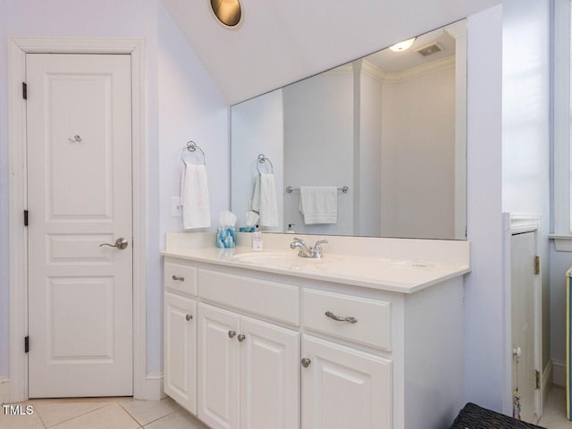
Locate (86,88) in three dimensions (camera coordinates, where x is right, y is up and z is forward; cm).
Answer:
(-116, 74, 208)

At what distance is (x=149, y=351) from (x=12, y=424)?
0.70m

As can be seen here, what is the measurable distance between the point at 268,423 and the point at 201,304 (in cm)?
62

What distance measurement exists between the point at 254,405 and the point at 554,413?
5.34ft

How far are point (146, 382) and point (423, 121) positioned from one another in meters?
2.05

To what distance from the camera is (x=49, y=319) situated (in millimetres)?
2066

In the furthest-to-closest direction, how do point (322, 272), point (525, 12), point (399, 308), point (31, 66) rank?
point (31, 66) → point (525, 12) → point (322, 272) → point (399, 308)

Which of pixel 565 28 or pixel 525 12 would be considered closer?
pixel 525 12

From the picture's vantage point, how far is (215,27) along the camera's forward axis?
2082 millimetres

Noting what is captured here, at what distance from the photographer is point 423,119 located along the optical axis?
5.28ft

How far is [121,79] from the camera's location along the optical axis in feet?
6.84

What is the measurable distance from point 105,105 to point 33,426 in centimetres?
174

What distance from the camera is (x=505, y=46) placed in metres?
1.39

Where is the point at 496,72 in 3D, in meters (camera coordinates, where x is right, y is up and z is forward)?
(0.81, 0.54, 1.37)

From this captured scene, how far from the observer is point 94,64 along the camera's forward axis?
2076 mm

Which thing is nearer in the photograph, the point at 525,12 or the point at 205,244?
the point at 525,12

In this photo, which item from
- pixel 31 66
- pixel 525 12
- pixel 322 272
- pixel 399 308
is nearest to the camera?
pixel 399 308

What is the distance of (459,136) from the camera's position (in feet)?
4.86

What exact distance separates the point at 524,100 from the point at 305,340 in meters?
1.43

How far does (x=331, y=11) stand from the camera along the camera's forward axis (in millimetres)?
1688

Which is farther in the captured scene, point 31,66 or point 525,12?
point 31,66

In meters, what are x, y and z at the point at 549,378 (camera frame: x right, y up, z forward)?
(1.57, -0.98, 2.13)

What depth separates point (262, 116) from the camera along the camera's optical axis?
2303 millimetres
